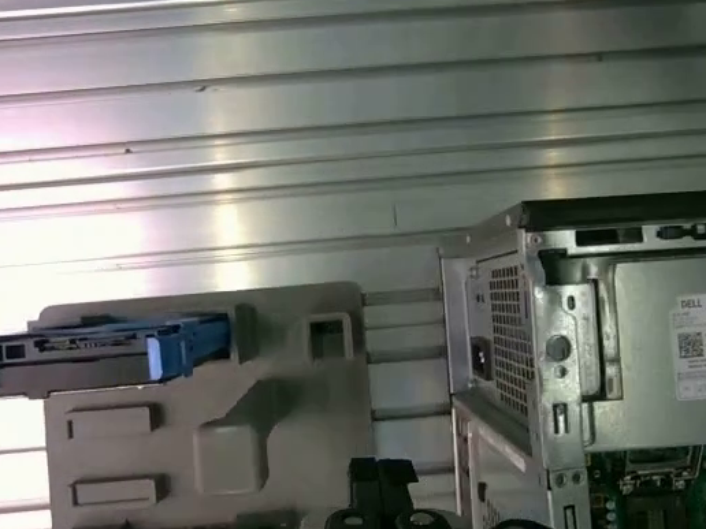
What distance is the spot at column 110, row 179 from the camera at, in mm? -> 376 millimeters
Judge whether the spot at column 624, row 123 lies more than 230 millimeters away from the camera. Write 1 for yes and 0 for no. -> 1
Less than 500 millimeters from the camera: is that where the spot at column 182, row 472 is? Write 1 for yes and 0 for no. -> 1
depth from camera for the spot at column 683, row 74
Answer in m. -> 0.397 meters
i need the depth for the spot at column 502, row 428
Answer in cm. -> 26.7 centimeters
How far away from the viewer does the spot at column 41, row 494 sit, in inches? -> 14.2 inches
